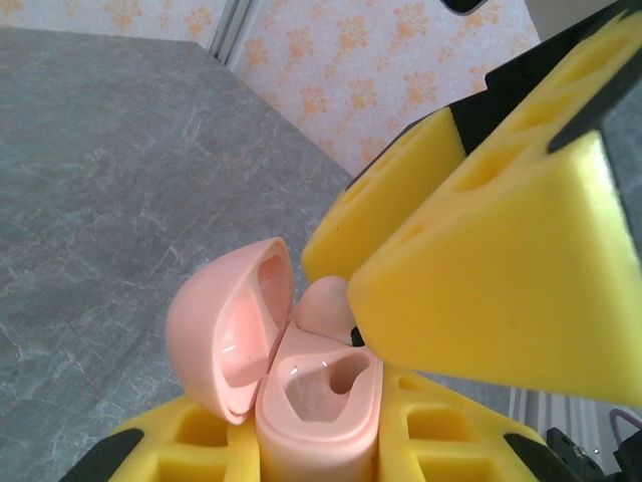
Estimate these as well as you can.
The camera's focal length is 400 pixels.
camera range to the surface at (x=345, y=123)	67.3 centimeters
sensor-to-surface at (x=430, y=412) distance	7.0 centimeters
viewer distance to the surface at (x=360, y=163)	68.6 centimeters
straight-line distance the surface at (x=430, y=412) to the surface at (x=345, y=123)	64.7 centimeters
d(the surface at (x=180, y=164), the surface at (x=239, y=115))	18.2 centimeters
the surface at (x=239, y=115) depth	58.1 centimeters
